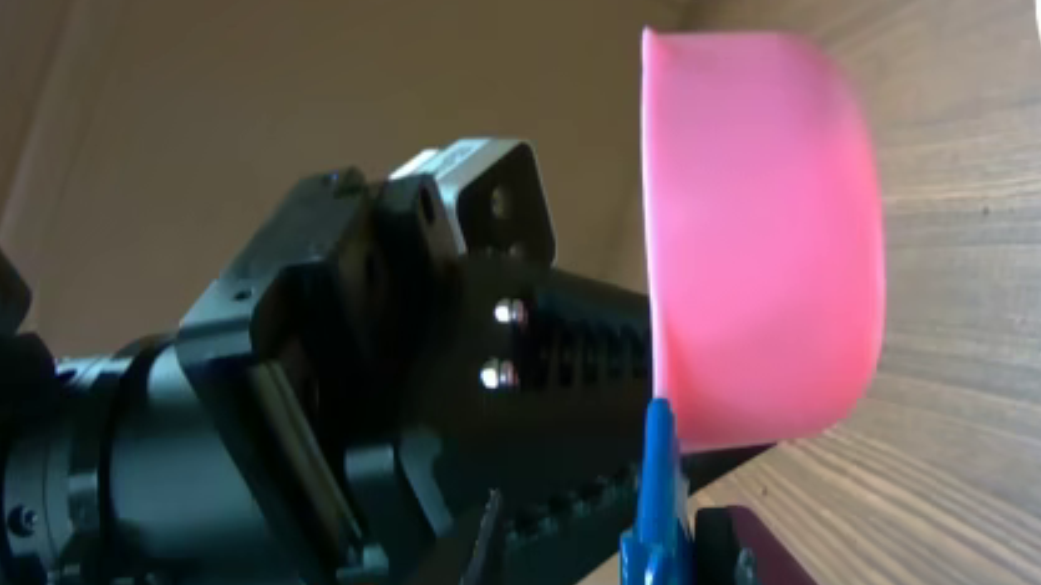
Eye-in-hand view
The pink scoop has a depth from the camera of 0.111 meters.
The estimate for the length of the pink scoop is 0.063 meters.
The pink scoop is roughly 0.033 meters across.
